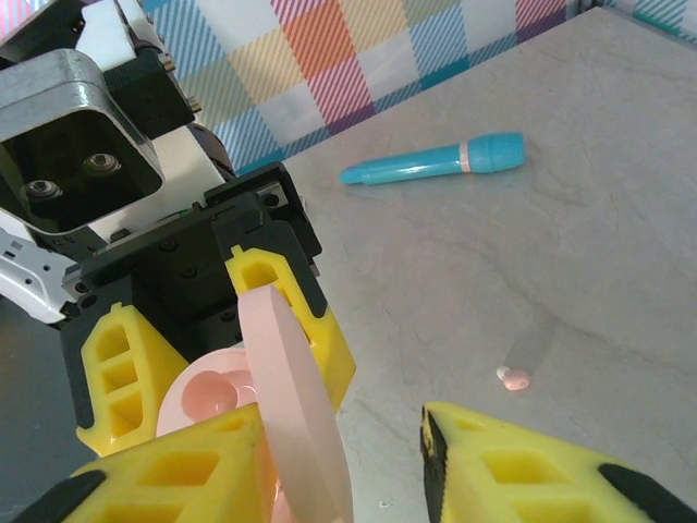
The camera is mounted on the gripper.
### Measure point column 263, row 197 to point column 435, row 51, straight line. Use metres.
0.636m.

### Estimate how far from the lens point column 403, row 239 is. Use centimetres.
50.7cm.

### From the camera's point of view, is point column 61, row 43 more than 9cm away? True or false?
True.

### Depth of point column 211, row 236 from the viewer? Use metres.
0.157m.

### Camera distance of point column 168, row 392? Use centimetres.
12.0cm.

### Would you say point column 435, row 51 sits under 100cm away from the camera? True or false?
True.

